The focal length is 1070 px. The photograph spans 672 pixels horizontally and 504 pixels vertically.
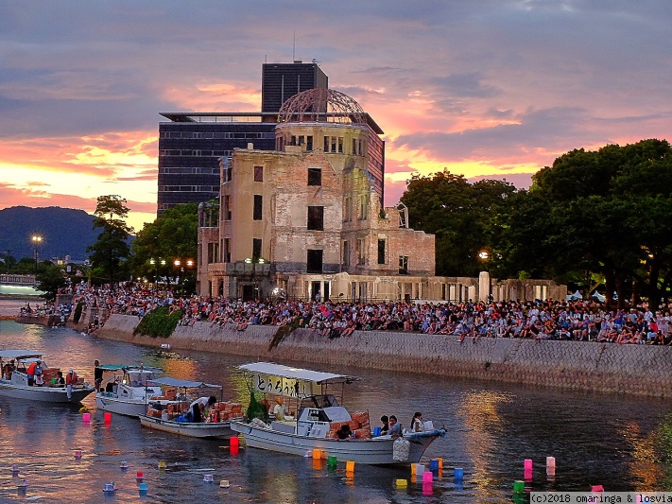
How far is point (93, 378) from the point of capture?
5965cm

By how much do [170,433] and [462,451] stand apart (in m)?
11.5

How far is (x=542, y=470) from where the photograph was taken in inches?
1358

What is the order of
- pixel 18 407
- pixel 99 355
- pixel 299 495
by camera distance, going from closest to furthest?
pixel 299 495, pixel 18 407, pixel 99 355

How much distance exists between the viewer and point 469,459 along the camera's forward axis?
119 feet

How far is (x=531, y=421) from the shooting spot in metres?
44.0

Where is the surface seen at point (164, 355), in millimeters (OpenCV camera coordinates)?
(-12483, 7519, 78262)

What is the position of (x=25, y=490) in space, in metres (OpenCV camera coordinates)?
(-8.88, 6.80, 30.66)

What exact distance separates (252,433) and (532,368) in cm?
2153

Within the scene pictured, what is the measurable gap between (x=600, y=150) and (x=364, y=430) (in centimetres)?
4839

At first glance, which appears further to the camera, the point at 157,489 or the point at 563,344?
the point at 563,344

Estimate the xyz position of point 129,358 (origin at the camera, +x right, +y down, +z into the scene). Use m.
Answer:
(-14.18, 7.35, 73.84)

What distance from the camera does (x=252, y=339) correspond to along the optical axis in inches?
2973

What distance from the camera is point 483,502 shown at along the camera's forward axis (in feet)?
98.0

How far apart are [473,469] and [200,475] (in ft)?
28.6

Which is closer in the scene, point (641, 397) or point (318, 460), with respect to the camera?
point (318, 460)

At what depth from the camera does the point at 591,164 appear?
251ft

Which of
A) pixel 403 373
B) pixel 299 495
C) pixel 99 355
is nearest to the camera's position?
pixel 299 495

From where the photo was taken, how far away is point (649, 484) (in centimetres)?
3237

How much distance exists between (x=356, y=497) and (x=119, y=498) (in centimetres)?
667

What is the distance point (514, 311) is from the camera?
59.1 m

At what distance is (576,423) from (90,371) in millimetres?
32277

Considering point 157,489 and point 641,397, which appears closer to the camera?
point 157,489
